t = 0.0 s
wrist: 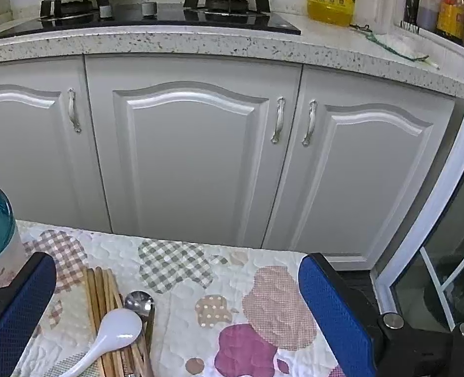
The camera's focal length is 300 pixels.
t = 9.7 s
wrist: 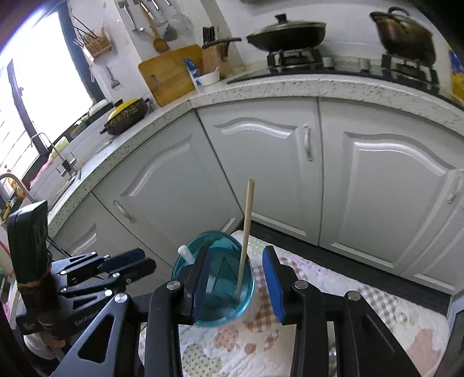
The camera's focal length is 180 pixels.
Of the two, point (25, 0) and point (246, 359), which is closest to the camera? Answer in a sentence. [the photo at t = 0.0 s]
Between point (25, 0) and point (246, 359), the one more in the foreground is point (246, 359).
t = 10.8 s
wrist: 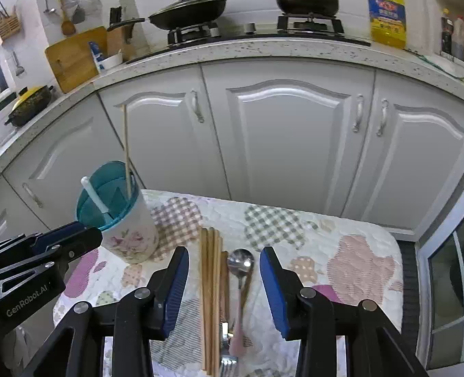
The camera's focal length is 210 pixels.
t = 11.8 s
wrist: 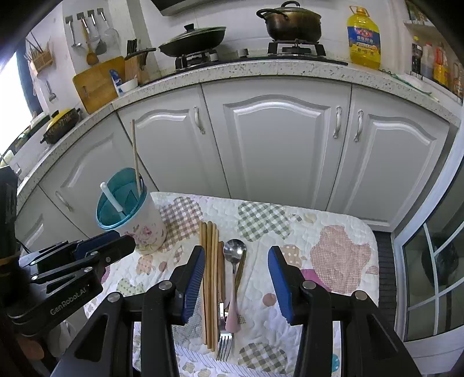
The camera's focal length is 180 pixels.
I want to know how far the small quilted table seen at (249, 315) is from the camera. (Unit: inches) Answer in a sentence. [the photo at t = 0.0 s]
The image puts the small quilted table seen at (249, 315) at a depth of 15 in.
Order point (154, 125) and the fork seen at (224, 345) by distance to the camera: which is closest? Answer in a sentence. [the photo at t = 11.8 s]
Out of point (154, 125) and the fork seen at (224, 345), closest to the camera is the fork seen at (224, 345).
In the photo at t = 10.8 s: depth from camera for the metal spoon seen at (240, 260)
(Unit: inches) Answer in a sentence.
The camera's distance to the metal spoon seen at (240, 260) comes out to 12 in.
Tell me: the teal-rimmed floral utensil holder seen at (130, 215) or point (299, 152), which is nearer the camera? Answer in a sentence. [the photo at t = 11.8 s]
Looking at the teal-rimmed floral utensil holder seen at (130, 215) and point (299, 152), what sits nearer the lens is the teal-rimmed floral utensil holder seen at (130, 215).
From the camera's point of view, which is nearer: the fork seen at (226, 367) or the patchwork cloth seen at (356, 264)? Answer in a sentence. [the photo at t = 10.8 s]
Looking at the fork seen at (226, 367) and the patchwork cloth seen at (356, 264), the camera sits closer to the fork.
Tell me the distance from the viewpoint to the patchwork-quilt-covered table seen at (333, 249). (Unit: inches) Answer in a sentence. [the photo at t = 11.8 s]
The patchwork-quilt-covered table seen at (333, 249) has a depth from the camera of 11 in.
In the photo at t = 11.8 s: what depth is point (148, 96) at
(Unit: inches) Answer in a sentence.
Seen from the camera, point (148, 96) lies at a depth of 20 in.
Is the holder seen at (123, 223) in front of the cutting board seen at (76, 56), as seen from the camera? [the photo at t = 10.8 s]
yes
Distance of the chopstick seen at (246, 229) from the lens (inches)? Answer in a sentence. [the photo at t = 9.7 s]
The camera is separated from the chopstick seen at (246, 229) by 8 in.
